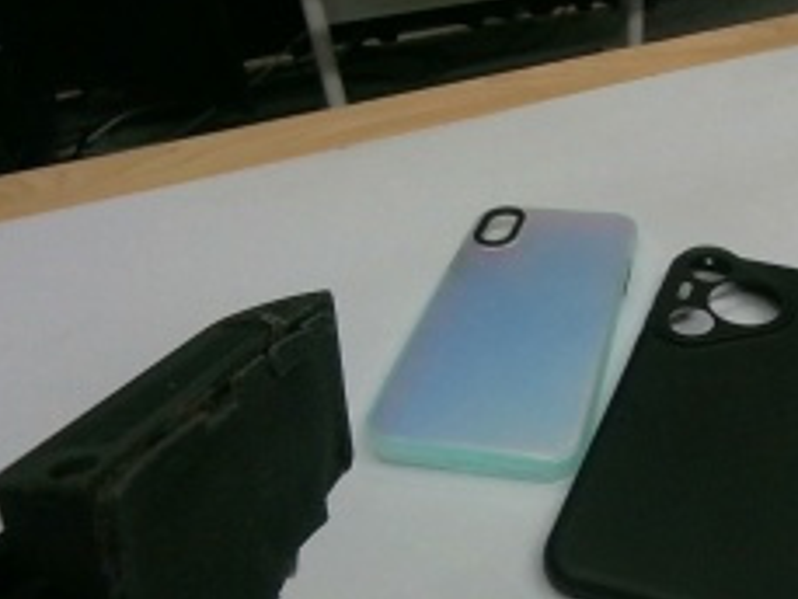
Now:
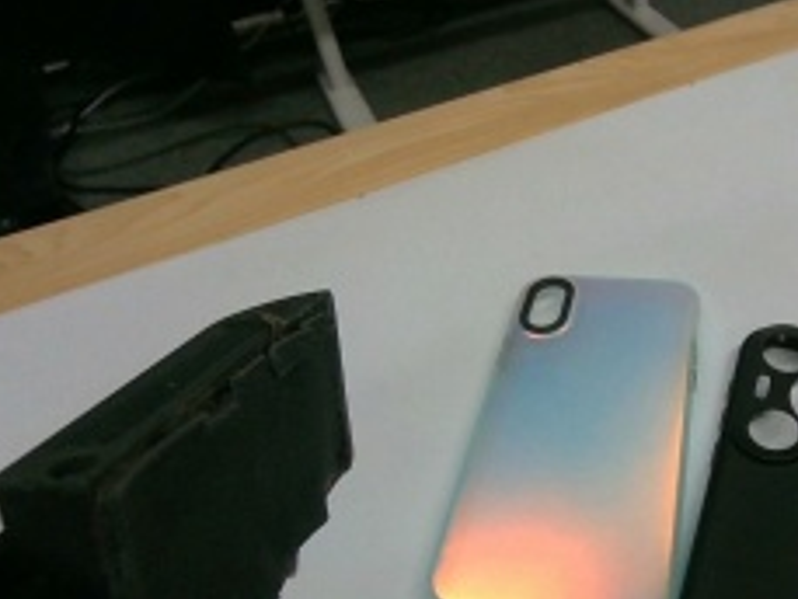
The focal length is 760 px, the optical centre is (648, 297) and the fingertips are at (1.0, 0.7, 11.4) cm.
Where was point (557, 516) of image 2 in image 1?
[490, 377]
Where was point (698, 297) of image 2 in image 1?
[636, 226]
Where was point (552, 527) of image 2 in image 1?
[484, 385]
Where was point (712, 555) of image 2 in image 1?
[622, 415]
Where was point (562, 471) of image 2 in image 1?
[499, 346]
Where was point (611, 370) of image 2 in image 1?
[551, 274]
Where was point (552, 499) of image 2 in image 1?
[487, 365]
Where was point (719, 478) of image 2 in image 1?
[637, 355]
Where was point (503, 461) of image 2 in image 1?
[447, 337]
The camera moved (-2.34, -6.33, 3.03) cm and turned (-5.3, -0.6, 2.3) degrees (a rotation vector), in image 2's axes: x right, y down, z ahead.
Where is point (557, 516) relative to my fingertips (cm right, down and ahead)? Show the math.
Match in image 1: (490, 377)
Lens distortion: small
Without the rotation = (490, 377) rotated by (5.3, 0.6, -2.3) degrees = (501, 312)
Parallax in y = 312 - 516 = -204 px
Pixels from centre = 312 - 297 = 15 px
Depth = (focal length × move down - pixels from centre × move ahead) / parallax = (760 × (-6.33) - 15 × 3.03) / (-204) = (-4810.8 - 45.45) / (-204) = -4856.25 / (-204) = 23.8 cm
Right of the camera = (x - centre x) × depth / focal length = (557 - 648) × 23.8 / 760 = -2.8 cm
Down from the camera = (y - centre y) × depth / focal length = (516 - 297) × 23.8 / 760 = 6.9 cm
From the fingertips = (right, down, depth) - fingertips = (-2.8, 6.9, 23.8) - (1.0, 0.7, 11.4) = (-3.8, 6.2, 12.4) cm
Between the fingers? no
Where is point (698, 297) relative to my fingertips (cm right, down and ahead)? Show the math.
Match in image 1: (636, 226)
Lens distortion: small
Without the rotation = (636, 226) rotated by (5.3, 0.6, -2.3) degrees = (640, 155)
Parallax in y = 155 - 297 = -142 px
Pixels from centre = 155 - 297 = -142 px
Depth = (focal length × move down - pixels from centre × move ahead) / parallax = (760 × (-6.33) - (-142) × 3.03) / (-142) = (-4810.8 - (-430.26)) / (-142) = -4380.54 / (-142) = 30.8 cm
Right of the camera = (x - centre x) × depth / focal length = (698 - 648) × 30.8 / 760 = 2.0 cm
Down from the camera = (y - centre y) × depth / focal length = (297 - 297) × 30.8 / 760 = 0.0 cm
From the fingertips = (right, down, depth) - fingertips = (2.0, 0.0, 30.8) - (1.0, 0.7, 11.4) = (1.0, -0.7, 19.4) cm
Between the fingers? no
